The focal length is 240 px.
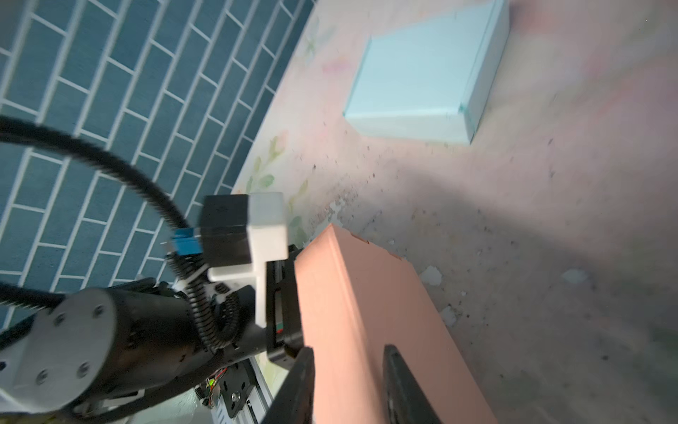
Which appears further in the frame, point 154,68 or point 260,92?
point 260,92

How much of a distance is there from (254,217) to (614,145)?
253 mm

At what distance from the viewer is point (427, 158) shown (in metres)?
0.26

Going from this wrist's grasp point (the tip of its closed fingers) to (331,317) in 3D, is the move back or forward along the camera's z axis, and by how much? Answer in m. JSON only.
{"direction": "forward", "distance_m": 0.033}

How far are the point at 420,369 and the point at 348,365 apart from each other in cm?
4.3

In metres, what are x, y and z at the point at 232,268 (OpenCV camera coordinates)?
(-0.067, 0.026, 0.142)

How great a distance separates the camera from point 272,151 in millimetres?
485

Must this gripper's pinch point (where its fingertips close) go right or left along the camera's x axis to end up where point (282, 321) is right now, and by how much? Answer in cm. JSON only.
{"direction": "left", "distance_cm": 4.4}

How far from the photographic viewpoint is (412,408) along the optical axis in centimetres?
6.4

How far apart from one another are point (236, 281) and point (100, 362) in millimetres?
73

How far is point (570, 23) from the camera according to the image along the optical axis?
0.21 meters

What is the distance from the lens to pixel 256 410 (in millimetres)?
335

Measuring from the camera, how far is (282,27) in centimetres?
55.5

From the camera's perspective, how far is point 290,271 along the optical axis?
19.3 cm

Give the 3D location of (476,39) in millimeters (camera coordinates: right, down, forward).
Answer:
(118, -153, 214)

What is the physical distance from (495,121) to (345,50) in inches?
11.66

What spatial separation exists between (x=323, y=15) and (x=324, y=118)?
247 mm

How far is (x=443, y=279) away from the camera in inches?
8.79

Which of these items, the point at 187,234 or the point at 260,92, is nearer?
the point at 187,234

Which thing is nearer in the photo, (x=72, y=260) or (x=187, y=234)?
(x=187, y=234)

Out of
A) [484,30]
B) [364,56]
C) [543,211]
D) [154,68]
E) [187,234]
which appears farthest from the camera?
[154,68]

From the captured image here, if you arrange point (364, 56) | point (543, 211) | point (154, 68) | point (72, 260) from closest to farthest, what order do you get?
point (543, 211) → point (364, 56) → point (154, 68) → point (72, 260)

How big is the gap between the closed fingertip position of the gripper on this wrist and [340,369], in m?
0.02

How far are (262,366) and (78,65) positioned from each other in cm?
54.2

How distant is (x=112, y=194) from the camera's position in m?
0.48

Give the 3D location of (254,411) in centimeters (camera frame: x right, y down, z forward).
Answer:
(-12.9, 25.2, 33.9)

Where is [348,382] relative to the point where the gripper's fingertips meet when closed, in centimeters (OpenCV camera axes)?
(0.2, 1.7, 1.4)
